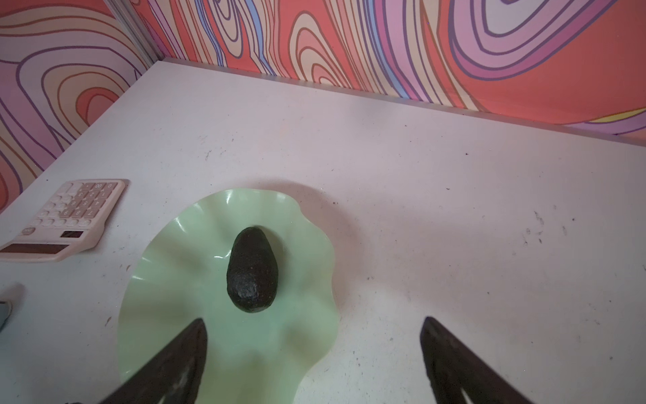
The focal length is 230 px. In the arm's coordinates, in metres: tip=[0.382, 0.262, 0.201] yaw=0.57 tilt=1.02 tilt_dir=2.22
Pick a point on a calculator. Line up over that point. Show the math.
Calculator: pixel (64, 230)
Where the gripper would land: (327, 338)
Gap right in the picture ≈ -0.391 m
Gap up in the picture ≈ 0.134 m
Picture right, in the arm's axes = (cos(yaw), sin(yaw)) = (cos(0.57), sin(0.57)) = (0.842, 0.540)
Picture up, in the arm's axes = (-sin(yaw), cos(yaw)) = (-0.540, 0.842)
Move = gap right × picture right + gap up × picture up = -0.391 × (0.842, 0.540) + 0.134 × (-0.540, 0.842) = (-0.402, -0.098) m
Goal = tip + move = (0.382, 0.262) + (-0.402, -0.098) = (-0.020, 0.164) m
Length of the move = √((-0.402)² + (-0.098)²) = 0.414 m
Lined up before moving (within 0.02 m)? 0.414 ≥ 0.02, so no
